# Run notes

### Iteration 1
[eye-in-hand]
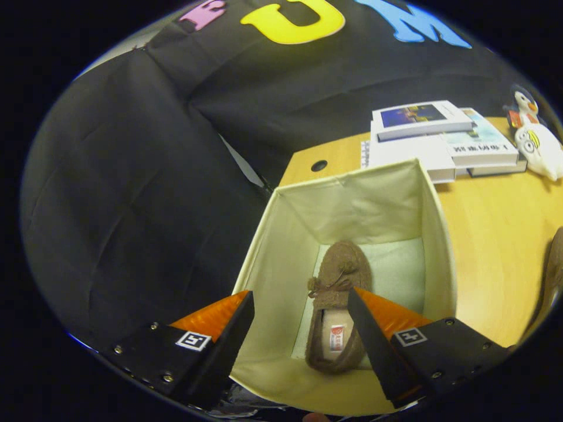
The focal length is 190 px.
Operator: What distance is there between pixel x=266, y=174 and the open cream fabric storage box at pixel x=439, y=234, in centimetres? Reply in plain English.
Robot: roughly 90.2 cm

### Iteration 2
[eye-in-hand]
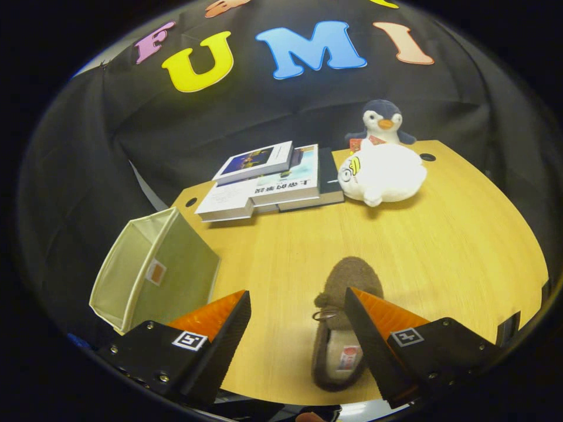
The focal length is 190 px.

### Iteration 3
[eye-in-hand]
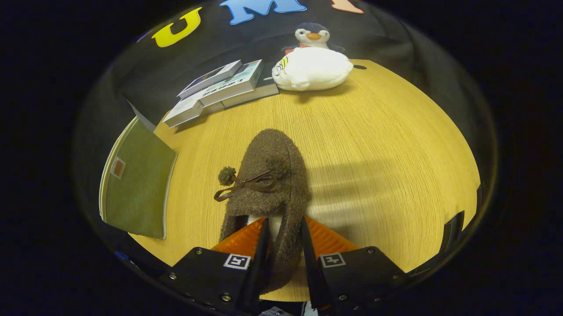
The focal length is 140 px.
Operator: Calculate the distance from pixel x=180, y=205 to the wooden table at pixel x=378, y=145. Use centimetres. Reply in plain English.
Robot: Estimated: 38.4 cm.

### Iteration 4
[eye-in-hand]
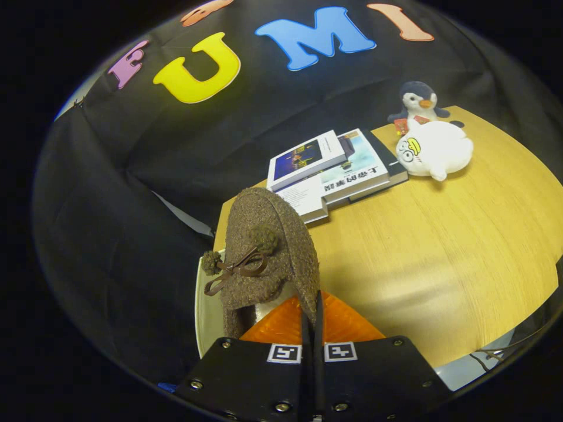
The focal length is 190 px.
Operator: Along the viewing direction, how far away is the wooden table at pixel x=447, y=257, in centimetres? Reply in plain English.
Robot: The camera is 24.2 cm from the wooden table at pixel x=447, y=257.
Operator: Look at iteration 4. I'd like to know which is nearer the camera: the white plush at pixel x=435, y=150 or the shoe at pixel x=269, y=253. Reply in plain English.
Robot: The nearer one is the shoe.
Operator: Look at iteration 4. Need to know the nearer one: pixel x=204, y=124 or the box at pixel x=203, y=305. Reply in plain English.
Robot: Going with the box at pixel x=203, y=305.
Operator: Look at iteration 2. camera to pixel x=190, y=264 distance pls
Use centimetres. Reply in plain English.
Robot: 30.7 cm.
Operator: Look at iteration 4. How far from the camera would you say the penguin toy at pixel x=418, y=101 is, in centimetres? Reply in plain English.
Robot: It's roughly 29.9 cm from the lens.
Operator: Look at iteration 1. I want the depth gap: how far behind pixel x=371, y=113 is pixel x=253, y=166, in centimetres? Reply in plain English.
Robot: Pixel x=253, y=166 is farther by 40.3 cm.
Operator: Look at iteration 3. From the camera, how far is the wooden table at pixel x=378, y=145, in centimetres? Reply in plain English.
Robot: 19.5 cm, roughly.
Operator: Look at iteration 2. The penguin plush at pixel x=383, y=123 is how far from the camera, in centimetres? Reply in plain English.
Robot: Somewhere near 35.9 cm.
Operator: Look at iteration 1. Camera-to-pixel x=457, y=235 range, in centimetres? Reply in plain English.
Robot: I'd estimate 20.4 cm.
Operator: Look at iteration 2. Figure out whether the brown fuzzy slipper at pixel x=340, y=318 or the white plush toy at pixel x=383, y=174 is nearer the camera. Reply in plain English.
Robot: That's the brown fuzzy slipper.
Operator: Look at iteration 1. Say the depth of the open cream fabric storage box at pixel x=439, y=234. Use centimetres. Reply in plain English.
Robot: The open cream fabric storage box at pixel x=439, y=234 sits about 11.9 cm away.
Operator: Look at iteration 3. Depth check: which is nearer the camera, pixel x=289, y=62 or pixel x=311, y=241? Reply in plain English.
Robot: Should be pixel x=311, y=241.
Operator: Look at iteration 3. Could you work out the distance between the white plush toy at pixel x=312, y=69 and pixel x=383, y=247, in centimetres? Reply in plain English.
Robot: approx 36.6 cm
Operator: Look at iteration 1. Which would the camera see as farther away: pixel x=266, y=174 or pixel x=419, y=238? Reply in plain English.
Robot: Pixel x=266, y=174 is deeper.
